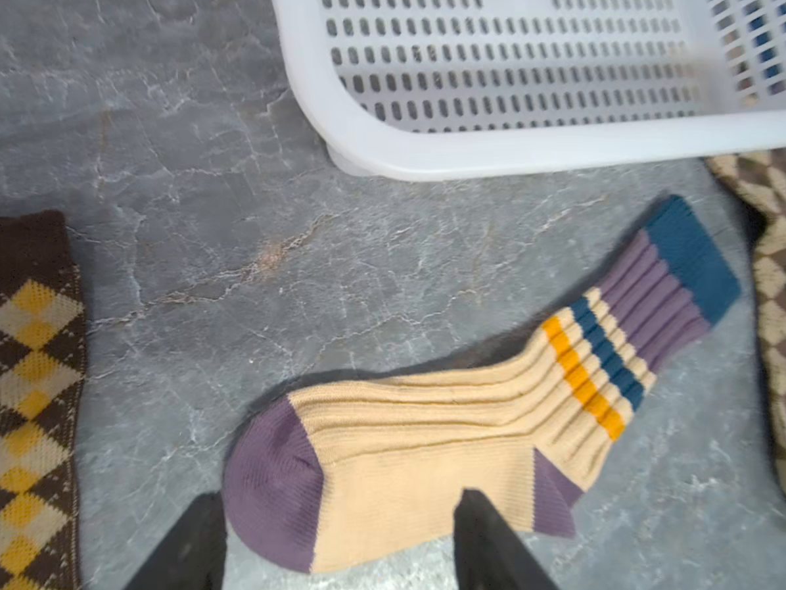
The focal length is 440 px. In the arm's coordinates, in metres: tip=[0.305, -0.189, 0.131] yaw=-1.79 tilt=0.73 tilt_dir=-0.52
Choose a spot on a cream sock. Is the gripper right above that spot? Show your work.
Cream sock: at (432, 445)
Spot straight below the gripper: (268, 444)
Error right in the picture ≈ 0.083 m
Error up in the picture ≈ -0.003 m
Picture right, in the arm's axes = (cos(yaw), sin(yaw)) = (cos(-1.79), sin(-1.79)) = (-0.217, -0.976)
Picture up, in the arm's axes = (-sin(yaw), cos(yaw)) = (0.976, -0.217)
Move = error right × picture right + error up × picture up = 0.083 × (-0.217, -0.976) + (-0.003) × (0.976, -0.217) = (-0.021, -0.080) m
Goal = tip + move = (0.305, -0.189) + (-0.021, -0.080) = (0.284, -0.269) m
Distance to move = √((-0.021)² + (-0.080)²) = 0.083 m
Lined up (within 0.02 m)? 0.083 ≥ 0.02, so no
